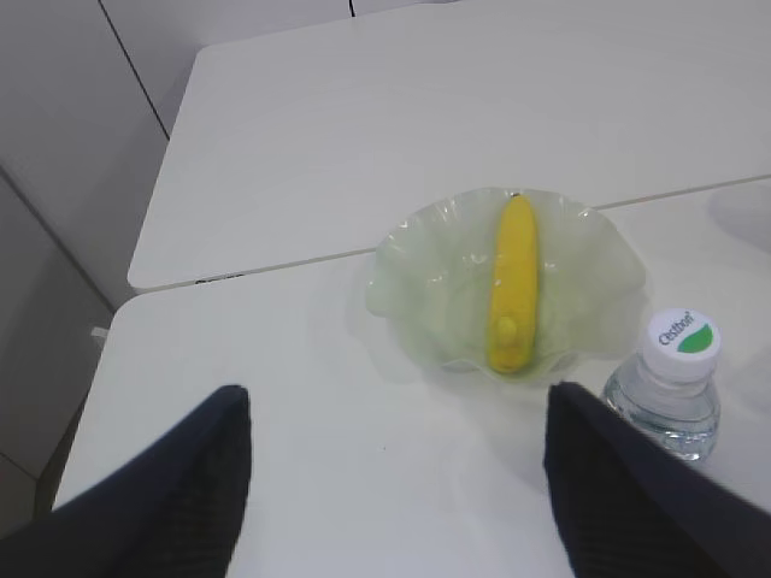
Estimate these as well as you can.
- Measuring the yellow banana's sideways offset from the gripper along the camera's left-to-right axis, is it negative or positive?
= positive
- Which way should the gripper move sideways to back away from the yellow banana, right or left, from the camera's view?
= left
